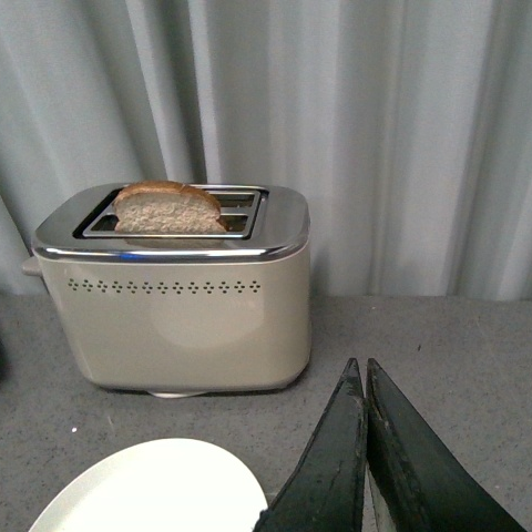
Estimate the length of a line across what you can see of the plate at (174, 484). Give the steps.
Physical size ≈ 15.5 cm
Opposite edges: (68, 485), (258, 485)
Size in the image = 258 - 68 = 190 px
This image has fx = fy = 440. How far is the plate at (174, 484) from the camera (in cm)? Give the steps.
Distance from the camera = focal length * physical size / size in the image = 440 * 15.5 / 190 = 35.9 cm
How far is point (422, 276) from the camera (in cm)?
62.7
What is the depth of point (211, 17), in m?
0.454
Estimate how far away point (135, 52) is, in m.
0.480
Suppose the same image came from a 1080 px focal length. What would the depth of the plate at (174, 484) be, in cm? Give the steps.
Distance from the camera = focal length * physical size / size in the image = 1080 * 15.5 / 190 = 88.1 cm
